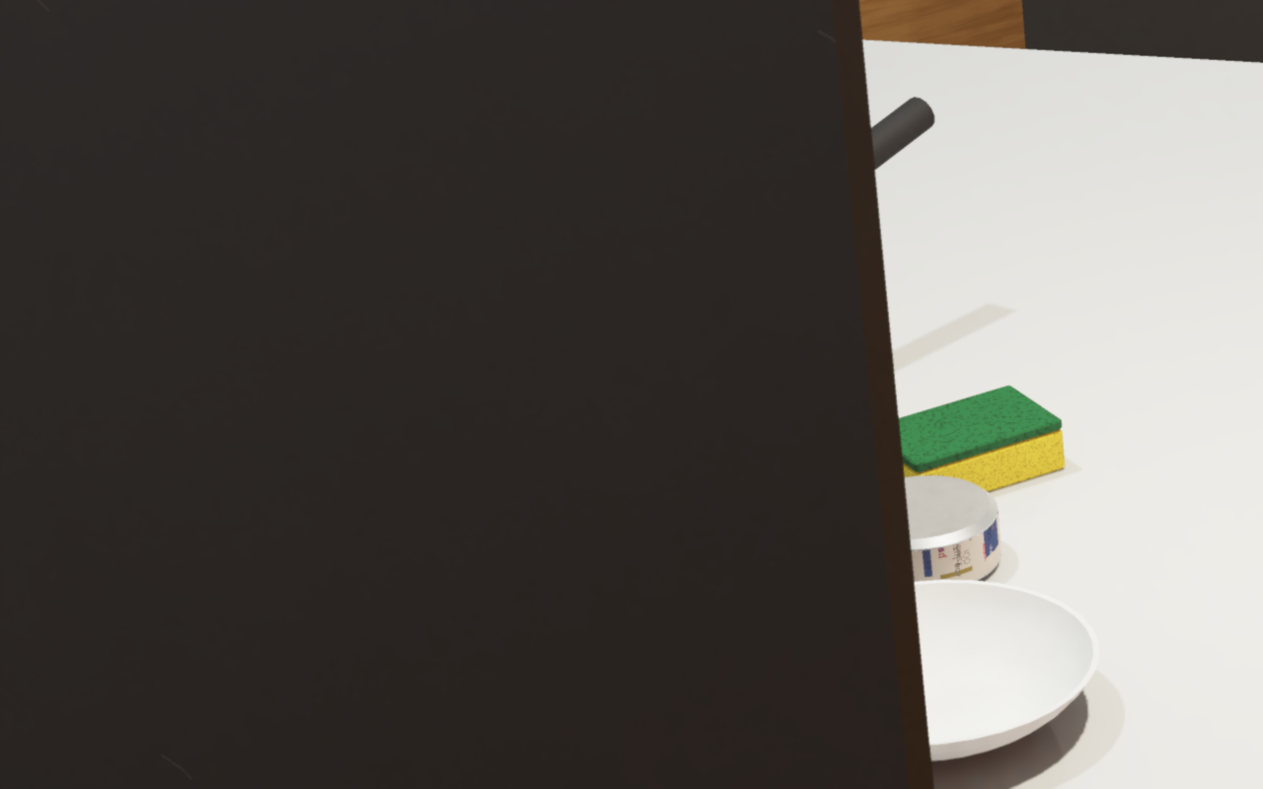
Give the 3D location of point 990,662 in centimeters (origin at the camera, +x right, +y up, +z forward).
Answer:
(18.4, -13.7, 197.1)

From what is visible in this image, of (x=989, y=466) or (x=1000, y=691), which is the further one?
(x=989, y=466)

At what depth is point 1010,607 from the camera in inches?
78.06

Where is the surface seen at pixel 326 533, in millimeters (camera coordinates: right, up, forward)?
(-112, -51, 1405)

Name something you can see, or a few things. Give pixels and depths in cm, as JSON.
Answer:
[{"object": "sponge", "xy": [984, 440], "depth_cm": 215.3}]

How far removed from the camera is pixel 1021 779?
1872mm

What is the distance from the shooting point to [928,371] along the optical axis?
2.324 metres

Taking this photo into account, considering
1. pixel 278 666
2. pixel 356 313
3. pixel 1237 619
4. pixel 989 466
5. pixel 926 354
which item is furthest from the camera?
pixel 926 354

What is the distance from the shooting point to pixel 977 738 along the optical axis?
1849 millimetres

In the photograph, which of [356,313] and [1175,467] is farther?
[1175,467]

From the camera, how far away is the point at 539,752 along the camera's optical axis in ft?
4.598

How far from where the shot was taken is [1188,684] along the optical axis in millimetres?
1938

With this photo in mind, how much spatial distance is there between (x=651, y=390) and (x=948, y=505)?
2.578 ft

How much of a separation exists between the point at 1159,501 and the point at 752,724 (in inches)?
32.27

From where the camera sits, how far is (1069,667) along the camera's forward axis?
193.2 centimetres

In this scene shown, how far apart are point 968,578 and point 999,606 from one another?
2.76 inches

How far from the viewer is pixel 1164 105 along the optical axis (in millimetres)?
2688

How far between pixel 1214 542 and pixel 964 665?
185 mm
